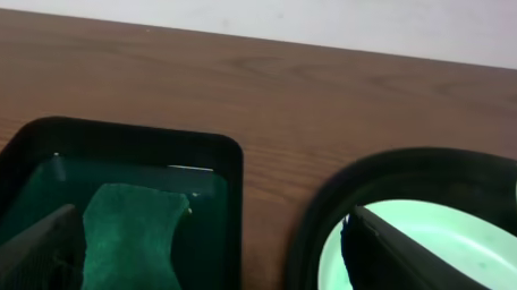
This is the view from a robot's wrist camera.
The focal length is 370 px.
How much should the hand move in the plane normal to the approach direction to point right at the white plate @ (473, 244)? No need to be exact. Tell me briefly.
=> 20cm to the right and 15cm down in the tool frame.
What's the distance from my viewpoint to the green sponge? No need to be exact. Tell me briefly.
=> Looks like 25cm.
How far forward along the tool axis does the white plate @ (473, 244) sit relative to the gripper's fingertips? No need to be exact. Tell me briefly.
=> 13cm ahead.
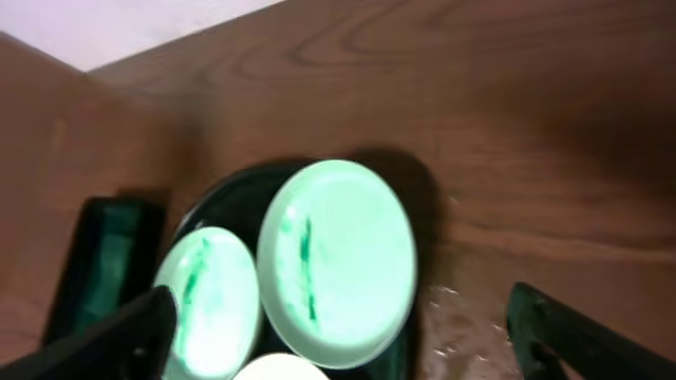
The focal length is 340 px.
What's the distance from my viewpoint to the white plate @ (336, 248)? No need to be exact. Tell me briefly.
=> Looks like 34cm.
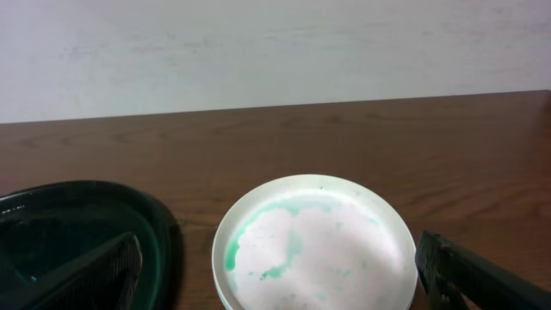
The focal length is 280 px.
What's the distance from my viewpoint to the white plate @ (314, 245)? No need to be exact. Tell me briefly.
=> Looks like 28cm.
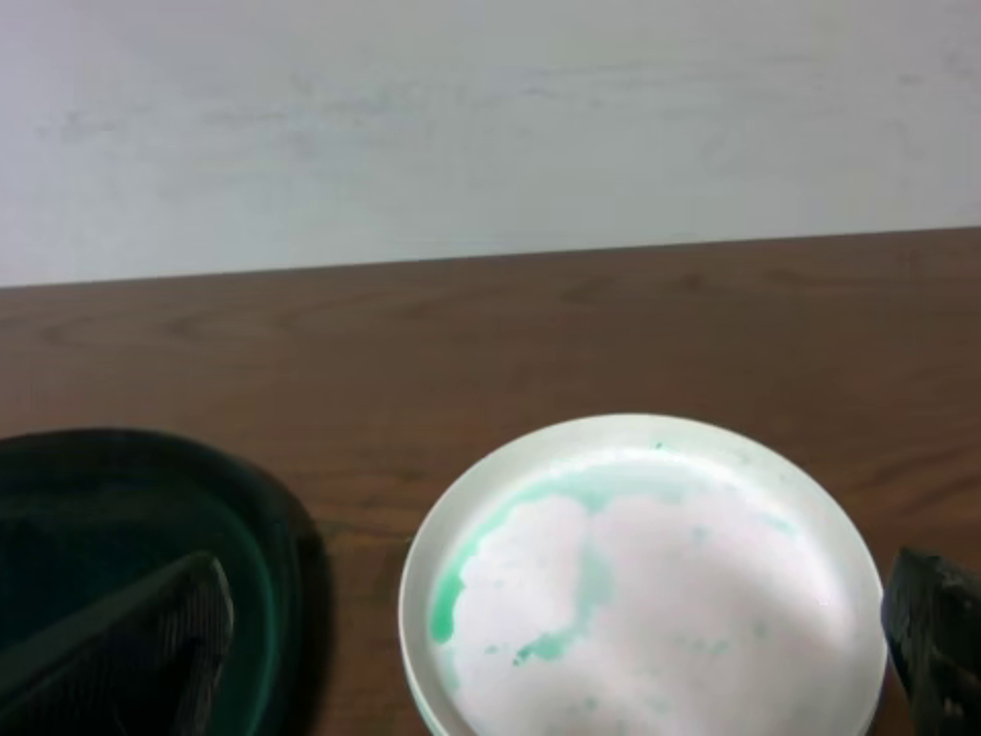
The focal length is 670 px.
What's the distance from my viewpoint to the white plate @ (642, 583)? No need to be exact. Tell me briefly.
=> Looks like 28cm.
